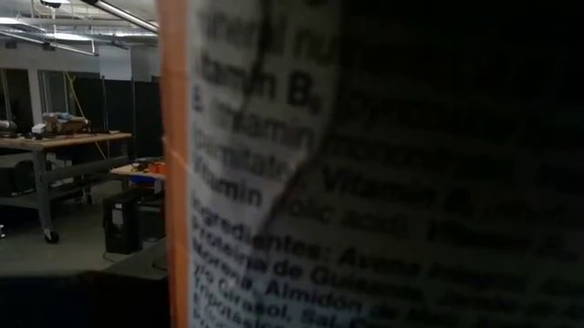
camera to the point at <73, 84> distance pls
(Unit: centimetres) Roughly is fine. I'd estimate 442 centimetres.
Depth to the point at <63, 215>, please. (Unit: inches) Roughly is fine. 145 inches, roughly.
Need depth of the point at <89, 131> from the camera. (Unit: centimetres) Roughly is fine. The point at <89, 131> sits about 383 centimetres away.
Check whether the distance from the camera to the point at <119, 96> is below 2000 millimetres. nope
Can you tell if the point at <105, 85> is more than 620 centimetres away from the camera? nope
